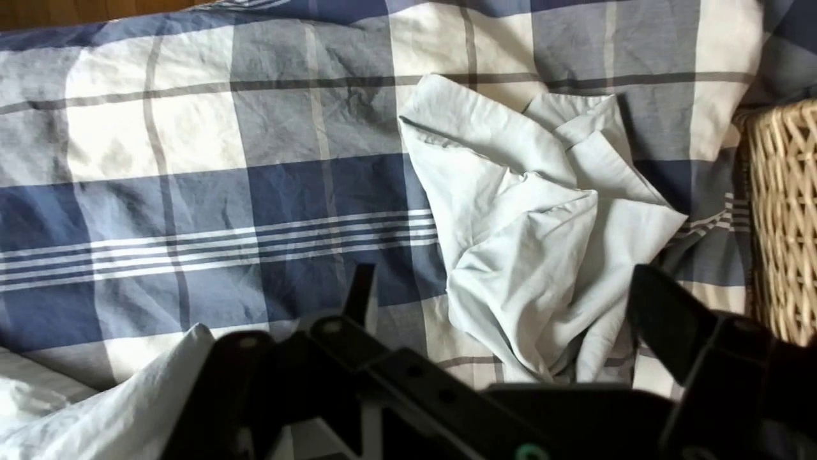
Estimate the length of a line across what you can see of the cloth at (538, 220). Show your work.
Physical span ~ 21.1 cm
Edges: (440, 246), (655, 190)
Span in pixels = sqrt((655 - 440)**2 + (246 - 190)**2) = 222 px
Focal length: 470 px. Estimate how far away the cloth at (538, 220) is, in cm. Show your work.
Distance = focal length * physical span / span in pixels = 470 * 21.1 / 222 = 44.7 cm
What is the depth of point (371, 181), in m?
0.47
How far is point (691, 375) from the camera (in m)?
0.09
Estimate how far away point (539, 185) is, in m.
0.44
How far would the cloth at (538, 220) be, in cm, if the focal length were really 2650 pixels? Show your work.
Distance = focal length * physical span / span in pixels = 2650 * 21.1 / 222 = 251.9 cm
